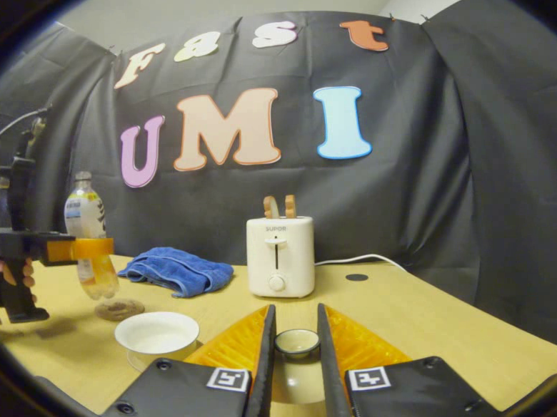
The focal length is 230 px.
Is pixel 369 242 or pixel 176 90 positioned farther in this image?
pixel 176 90

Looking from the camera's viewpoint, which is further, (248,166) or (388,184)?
(248,166)

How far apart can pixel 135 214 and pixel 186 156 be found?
0.368 meters

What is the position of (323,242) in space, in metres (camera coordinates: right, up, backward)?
(0.145, -0.126, -0.720)

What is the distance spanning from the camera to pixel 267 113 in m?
0.741

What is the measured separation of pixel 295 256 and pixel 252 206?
0.377m

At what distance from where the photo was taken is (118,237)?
85.8 centimetres

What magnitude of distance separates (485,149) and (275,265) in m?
0.765

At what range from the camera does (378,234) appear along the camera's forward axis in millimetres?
683

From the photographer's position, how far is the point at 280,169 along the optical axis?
0.750 m

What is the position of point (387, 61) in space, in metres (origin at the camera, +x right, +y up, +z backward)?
(0.410, 0.671, -0.658)

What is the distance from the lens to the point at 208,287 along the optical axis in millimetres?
469

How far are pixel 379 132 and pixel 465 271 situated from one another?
0.626m

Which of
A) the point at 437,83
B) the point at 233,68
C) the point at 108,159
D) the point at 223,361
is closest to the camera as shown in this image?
the point at 223,361

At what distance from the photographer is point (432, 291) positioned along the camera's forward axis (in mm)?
369

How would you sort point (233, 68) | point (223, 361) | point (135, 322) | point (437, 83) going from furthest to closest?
point (233, 68) > point (437, 83) > point (135, 322) > point (223, 361)

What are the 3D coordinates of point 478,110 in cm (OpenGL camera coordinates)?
(67.5, 39.8, -49.8)

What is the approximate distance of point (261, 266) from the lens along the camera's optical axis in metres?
0.442

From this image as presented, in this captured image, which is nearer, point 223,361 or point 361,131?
point 223,361

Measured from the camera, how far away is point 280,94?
732 mm

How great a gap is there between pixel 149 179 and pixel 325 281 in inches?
31.05

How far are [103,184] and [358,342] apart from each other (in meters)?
1.170

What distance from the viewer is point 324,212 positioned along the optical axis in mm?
712
